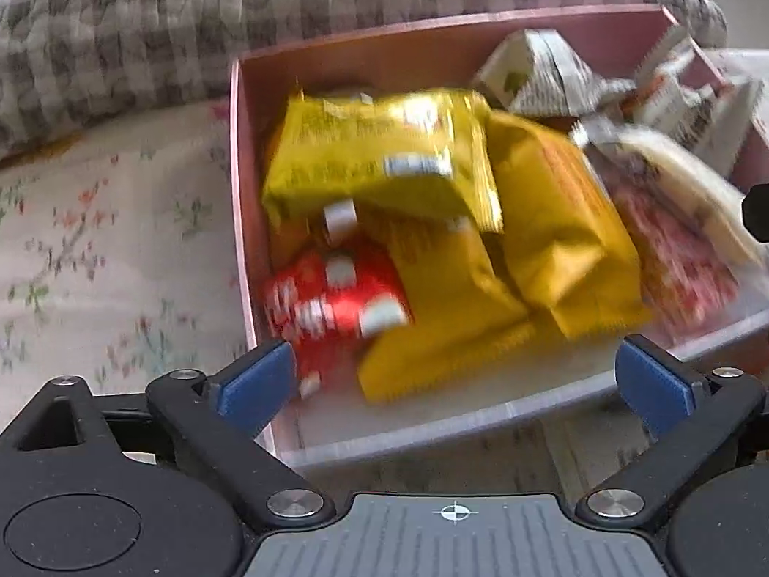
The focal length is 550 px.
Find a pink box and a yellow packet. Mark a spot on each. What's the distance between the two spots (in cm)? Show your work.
Pink box: pixel (327, 428), depth ≈ 19.9 cm
Yellow packet: pixel (409, 153), depth ≈ 19.1 cm
Offset across the image ≈ 11.0 cm
Depth offset = 19.9 - 19.1 = 0.8 cm
Total distance = √(offset across the image² + depth offset²) = √(11.0² + 0.8²) = 11.0 cm
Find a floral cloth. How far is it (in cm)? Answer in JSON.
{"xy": [91, 259], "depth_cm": 22.8}
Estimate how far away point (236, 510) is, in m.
0.062
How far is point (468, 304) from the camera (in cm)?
19.9
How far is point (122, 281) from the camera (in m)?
0.225
